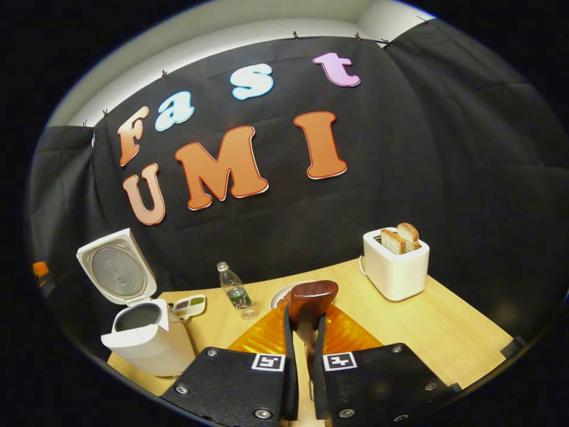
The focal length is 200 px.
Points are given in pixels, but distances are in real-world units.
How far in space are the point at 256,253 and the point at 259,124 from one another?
1.885 ft

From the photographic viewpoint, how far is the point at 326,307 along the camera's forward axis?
10.4cm

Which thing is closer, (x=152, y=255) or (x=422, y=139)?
(x=422, y=139)

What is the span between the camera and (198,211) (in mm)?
722

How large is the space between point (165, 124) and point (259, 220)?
683 millimetres

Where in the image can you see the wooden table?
[453,332]

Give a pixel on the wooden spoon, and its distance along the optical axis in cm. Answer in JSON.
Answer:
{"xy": [310, 298], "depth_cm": 9.9}

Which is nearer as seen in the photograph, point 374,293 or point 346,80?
point 374,293

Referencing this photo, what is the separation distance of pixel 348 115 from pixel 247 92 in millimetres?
425

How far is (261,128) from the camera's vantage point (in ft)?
2.120

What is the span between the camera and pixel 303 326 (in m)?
0.106

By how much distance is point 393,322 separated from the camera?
0.313 m

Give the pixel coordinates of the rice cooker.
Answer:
[143,338]

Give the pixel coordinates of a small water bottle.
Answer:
(235,292)

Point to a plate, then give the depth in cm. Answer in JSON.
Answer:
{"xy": [279, 295], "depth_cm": 55.3}

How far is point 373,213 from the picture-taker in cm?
68.0

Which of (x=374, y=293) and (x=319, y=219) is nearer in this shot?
(x=374, y=293)

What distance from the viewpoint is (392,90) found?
568 mm

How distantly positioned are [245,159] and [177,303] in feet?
2.384

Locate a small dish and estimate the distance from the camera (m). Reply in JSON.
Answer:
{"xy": [189, 305], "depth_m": 0.603}

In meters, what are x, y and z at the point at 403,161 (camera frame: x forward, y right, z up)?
(0.626, 0.476, 0.243)

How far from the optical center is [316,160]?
658mm

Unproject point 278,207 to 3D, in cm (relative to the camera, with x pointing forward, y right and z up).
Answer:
(70.0, -2.3, 2.4)
